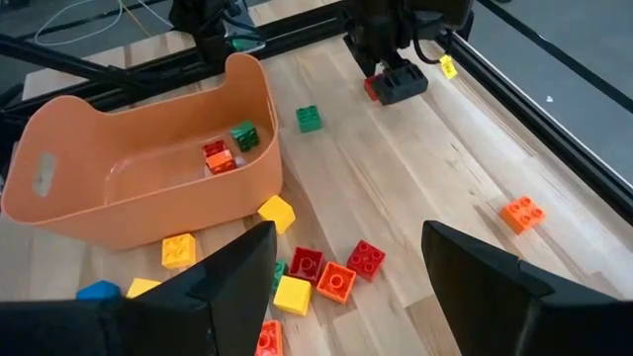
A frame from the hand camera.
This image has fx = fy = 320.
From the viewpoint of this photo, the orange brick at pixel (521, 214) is 35.6cm away.
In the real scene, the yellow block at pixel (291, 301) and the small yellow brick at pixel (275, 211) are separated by 10.4cm, point to point.
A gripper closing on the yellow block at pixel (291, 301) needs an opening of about 3.3cm.
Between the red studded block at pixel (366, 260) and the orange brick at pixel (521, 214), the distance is 18.2cm.
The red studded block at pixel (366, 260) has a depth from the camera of 34.6cm.
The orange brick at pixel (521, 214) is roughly 3.7cm across.
